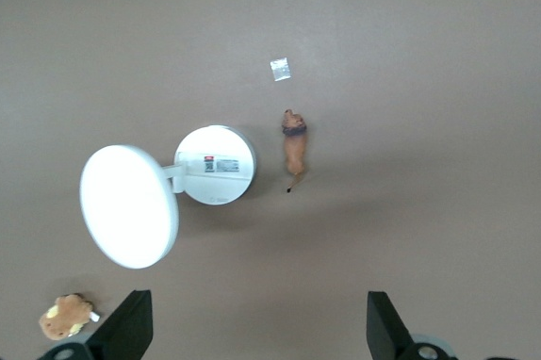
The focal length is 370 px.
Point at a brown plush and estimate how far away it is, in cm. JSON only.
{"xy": [67, 316], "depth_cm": 59.9}
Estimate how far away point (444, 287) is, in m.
0.582
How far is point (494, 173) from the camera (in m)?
0.549
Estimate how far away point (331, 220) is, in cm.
57.4
